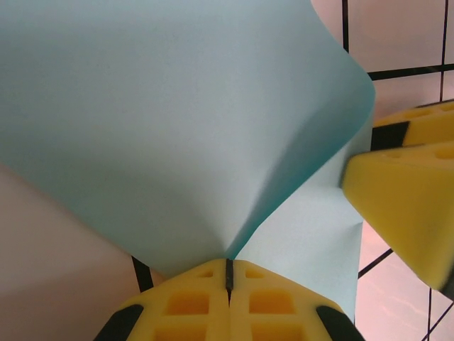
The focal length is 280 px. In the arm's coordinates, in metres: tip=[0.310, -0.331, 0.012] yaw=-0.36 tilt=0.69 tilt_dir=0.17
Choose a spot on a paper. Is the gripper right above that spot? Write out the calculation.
Paper: pixel (163, 121)
Going straight down, the gripper lands at: (225, 271)
Offset right in the picture ≈ -0.021 m
Offset up in the picture ≈ 0.050 m
Picture right, in the arm's axes = (cos(yaw), sin(yaw)) = (cos(-0.36), sin(-0.36)) = (0.936, -0.352)
Picture up, in the arm's axes = (-sin(yaw), cos(yaw)) = (0.352, 0.936)
Move = offset right × picture right + offset up × picture up = -0.021 × (0.936, -0.352) + 0.050 × (0.352, 0.936) = (-0.002, 0.054) m
New position = tip + move = (0.310, -0.331) + (-0.002, 0.054) = (0.308, -0.277) m
Length of the move = √((-0.002)² + 0.054²) = 0.054 m
Lined up (within 0.02 m)? 0.054 ≥ 0.02, so no
